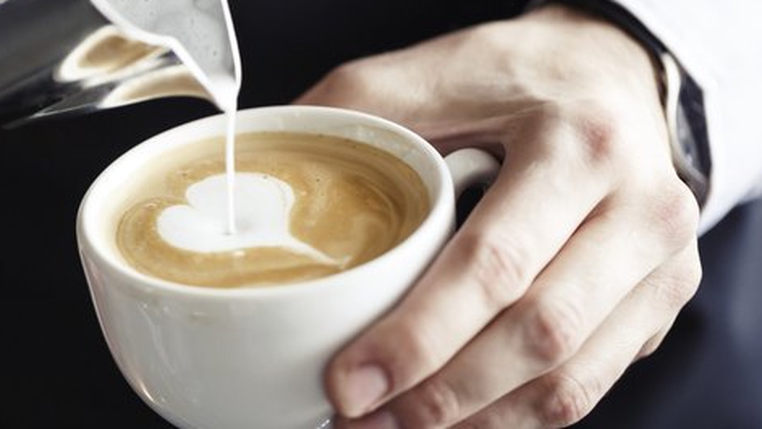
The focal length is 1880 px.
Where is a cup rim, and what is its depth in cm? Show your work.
Location: (264, 290)
Edge pixels: (76, 225), (448, 183)
Size in the image = sqrt((448 - 76)^2 + (225 - 183)^2) = 374 px
Real size: about 9.4 cm
Distance from the camera = focal length * real size / size in the image = 1880 * 9.4 / 374 = 47.3 cm
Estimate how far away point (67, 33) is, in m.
0.434
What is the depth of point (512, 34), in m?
0.569
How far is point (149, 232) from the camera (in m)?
0.498
